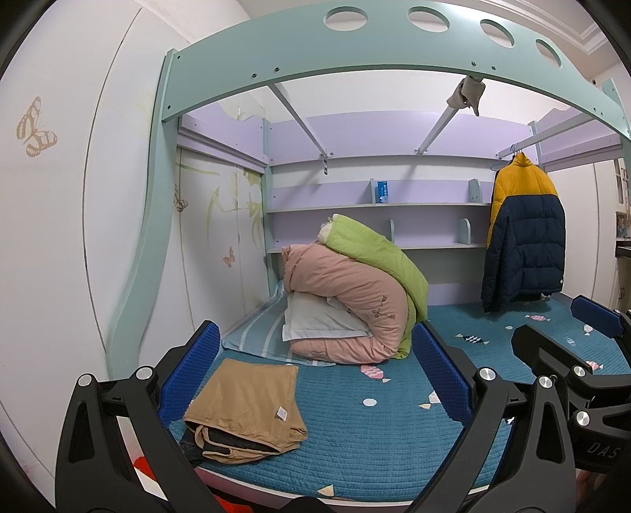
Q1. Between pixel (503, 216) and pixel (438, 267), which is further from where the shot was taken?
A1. pixel (438, 267)

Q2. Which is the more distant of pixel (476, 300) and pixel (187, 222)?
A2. pixel (476, 300)

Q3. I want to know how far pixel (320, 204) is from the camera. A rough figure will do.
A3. 1442 mm

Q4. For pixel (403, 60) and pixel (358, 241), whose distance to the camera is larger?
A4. pixel (358, 241)

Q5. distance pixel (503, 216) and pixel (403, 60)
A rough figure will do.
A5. 886 mm

